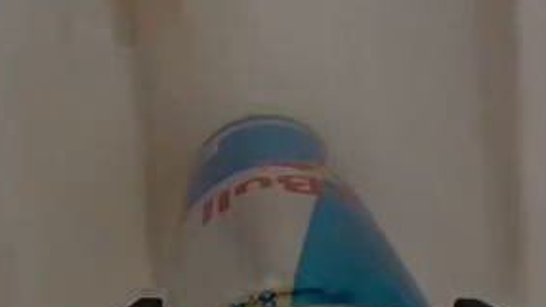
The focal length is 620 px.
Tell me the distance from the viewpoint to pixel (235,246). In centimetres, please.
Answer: ~11.3 centimetres
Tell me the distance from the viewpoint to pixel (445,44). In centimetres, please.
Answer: ~23.0 centimetres
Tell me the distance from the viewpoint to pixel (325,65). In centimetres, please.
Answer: ~22.6 centimetres
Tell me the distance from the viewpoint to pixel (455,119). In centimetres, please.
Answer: ~23.1 centimetres
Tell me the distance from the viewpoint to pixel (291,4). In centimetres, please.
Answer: ~22.4 centimetres
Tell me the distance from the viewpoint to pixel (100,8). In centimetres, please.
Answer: ~21.8 centimetres
